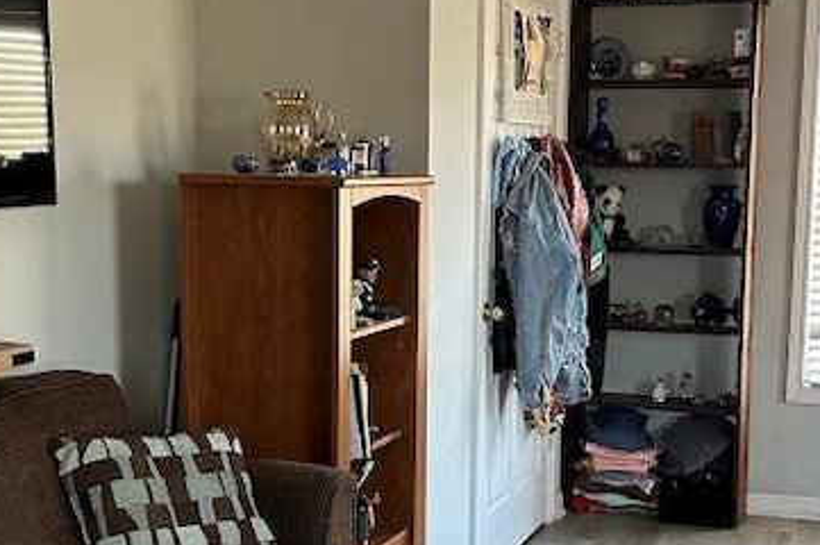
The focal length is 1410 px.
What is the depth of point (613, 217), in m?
5.613
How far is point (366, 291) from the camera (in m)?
3.787
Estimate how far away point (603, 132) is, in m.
5.457
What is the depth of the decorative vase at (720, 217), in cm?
546.5
